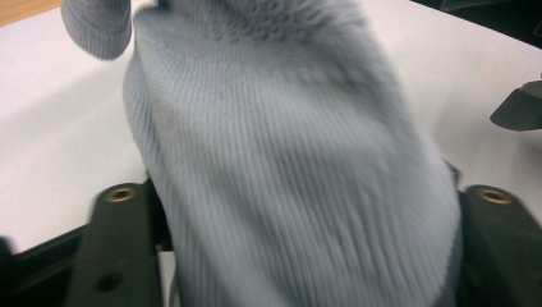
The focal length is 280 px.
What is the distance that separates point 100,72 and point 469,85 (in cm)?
35.9

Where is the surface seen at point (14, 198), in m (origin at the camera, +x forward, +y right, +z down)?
(0.164, -0.152, 0.027)

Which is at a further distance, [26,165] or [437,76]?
[437,76]

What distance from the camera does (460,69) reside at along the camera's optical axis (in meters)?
0.305

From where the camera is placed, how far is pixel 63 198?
6.57 inches

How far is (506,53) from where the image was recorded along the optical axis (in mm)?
340

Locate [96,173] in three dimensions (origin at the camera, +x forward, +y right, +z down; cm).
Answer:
(17.9, -11.3, 1.3)

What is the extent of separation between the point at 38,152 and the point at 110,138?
0.143 feet

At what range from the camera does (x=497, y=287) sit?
53 millimetres

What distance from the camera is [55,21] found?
270mm

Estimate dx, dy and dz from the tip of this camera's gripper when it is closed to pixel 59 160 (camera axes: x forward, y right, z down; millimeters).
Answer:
(70, -149, 3)

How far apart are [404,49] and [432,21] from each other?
0.098 metres

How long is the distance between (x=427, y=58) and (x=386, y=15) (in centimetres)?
9.0

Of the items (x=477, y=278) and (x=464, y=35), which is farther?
(x=464, y=35)

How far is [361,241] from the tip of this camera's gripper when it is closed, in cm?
5.2

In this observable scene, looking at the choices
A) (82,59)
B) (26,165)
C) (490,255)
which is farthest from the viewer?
(82,59)

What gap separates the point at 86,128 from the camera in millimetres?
199

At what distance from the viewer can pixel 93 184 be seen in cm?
17.4

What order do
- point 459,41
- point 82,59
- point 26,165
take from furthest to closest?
1. point 459,41
2. point 82,59
3. point 26,165

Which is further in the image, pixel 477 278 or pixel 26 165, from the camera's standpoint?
pixel 26 165

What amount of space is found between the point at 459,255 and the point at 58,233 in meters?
0.189

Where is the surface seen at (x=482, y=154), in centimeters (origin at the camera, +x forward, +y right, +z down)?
(23.1, 17.8, 0.0)

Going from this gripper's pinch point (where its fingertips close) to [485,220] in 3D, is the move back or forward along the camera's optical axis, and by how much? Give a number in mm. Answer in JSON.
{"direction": "back", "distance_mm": 46}

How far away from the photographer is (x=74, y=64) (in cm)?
23.7

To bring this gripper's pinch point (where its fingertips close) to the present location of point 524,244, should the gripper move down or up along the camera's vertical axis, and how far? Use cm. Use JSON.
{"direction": "down", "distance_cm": 1.7}

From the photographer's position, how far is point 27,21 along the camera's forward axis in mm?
266

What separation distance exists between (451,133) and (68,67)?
33.5 centimetres
